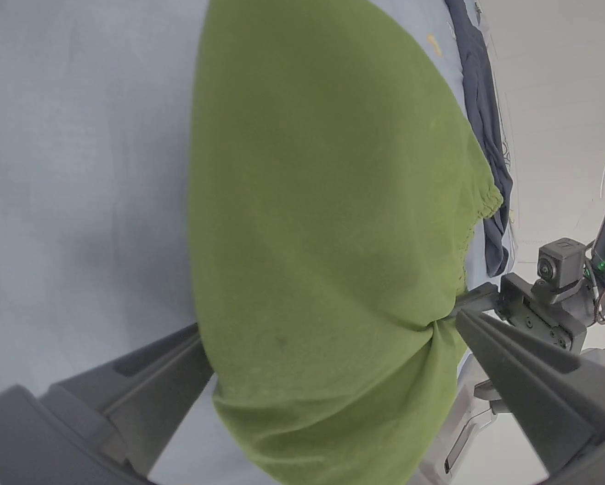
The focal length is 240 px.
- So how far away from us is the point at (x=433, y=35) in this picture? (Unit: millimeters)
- around 218 millimeters
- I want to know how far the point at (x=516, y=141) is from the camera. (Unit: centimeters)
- around 53.7 centimeters
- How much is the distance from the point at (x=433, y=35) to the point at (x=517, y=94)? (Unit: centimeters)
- around 62.9 centimeters
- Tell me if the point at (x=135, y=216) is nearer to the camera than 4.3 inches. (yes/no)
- yes
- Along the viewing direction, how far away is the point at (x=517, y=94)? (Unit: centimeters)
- around 48.5 centimeters
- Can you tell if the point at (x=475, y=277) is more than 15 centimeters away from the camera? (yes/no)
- yes
